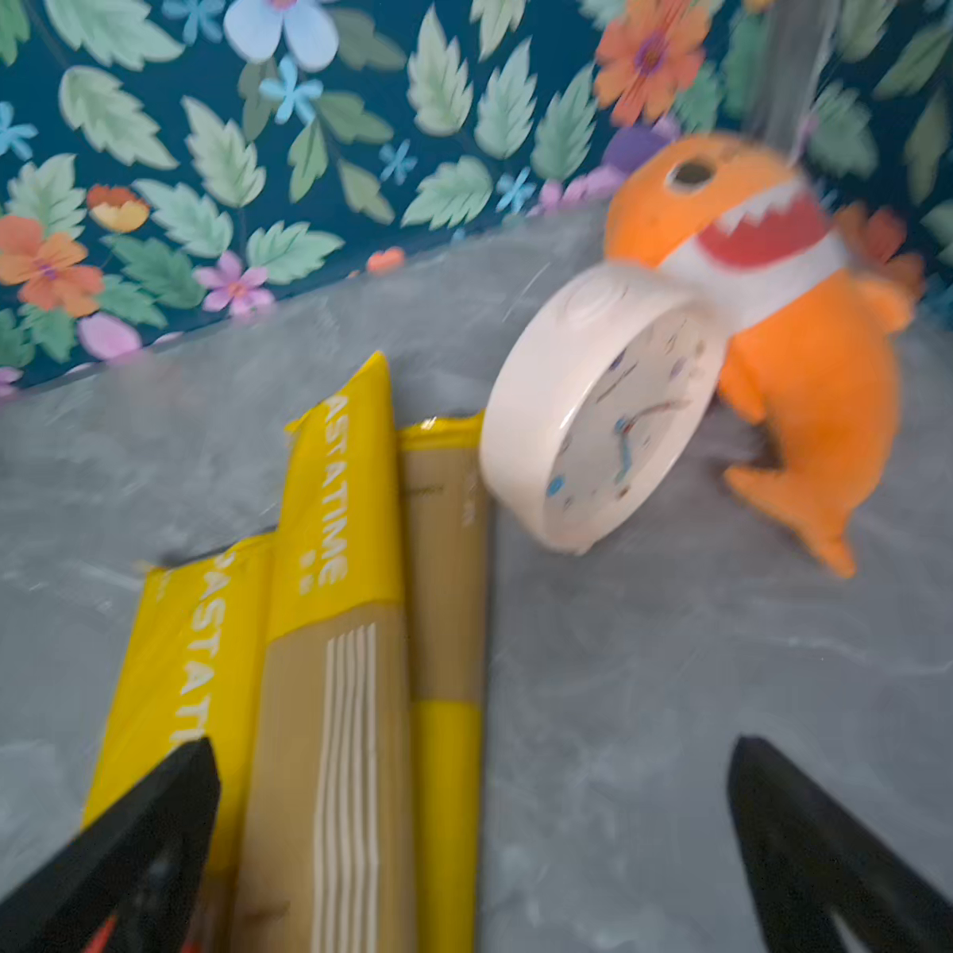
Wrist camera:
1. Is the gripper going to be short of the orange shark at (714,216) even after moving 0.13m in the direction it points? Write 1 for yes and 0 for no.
1
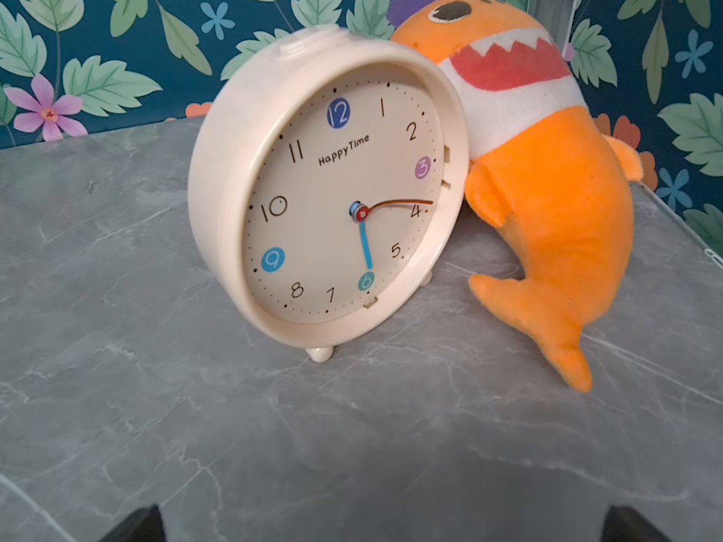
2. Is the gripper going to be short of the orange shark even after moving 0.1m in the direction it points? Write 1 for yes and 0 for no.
1
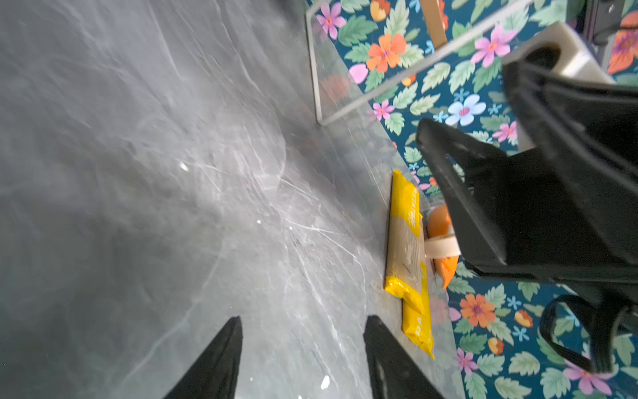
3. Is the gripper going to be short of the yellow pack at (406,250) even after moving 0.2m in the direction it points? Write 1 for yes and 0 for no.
1
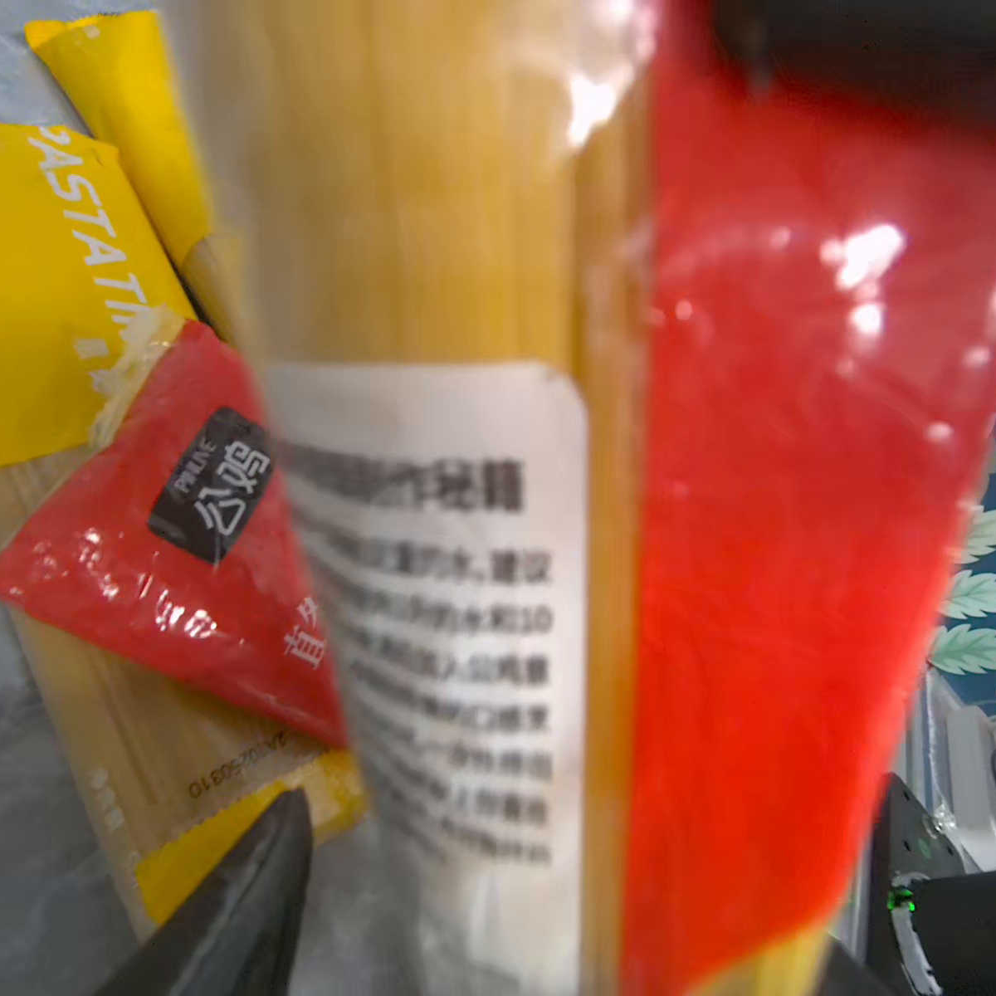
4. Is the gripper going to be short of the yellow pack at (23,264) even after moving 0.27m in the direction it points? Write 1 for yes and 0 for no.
0
